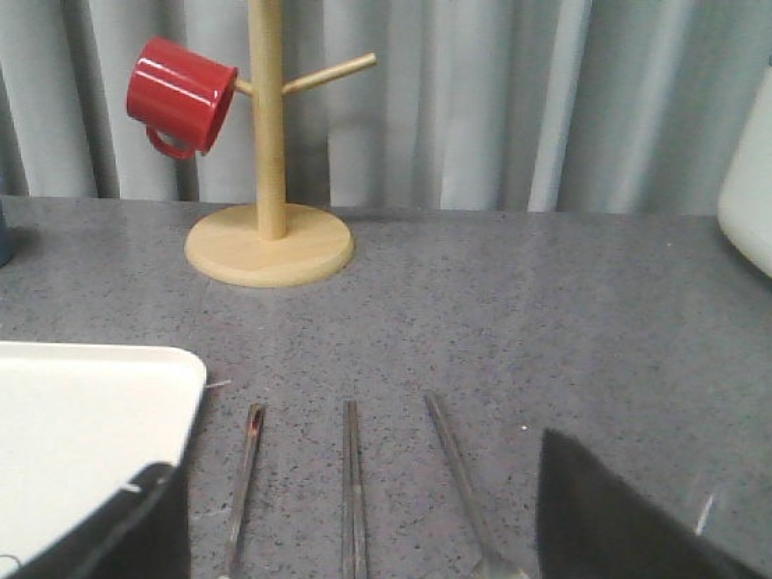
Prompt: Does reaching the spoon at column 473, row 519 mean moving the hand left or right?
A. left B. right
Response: B

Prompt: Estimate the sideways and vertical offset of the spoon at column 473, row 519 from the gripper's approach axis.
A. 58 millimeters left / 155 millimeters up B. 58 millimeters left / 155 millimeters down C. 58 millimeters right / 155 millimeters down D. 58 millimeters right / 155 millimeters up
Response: C

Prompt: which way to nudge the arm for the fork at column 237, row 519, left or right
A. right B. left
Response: B

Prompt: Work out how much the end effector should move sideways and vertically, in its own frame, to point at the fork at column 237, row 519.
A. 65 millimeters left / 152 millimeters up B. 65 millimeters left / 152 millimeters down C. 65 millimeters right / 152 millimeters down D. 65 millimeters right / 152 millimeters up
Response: B

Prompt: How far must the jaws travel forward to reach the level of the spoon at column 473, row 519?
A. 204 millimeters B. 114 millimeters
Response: A

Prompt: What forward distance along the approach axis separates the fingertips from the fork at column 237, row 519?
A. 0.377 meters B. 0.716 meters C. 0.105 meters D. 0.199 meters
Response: D

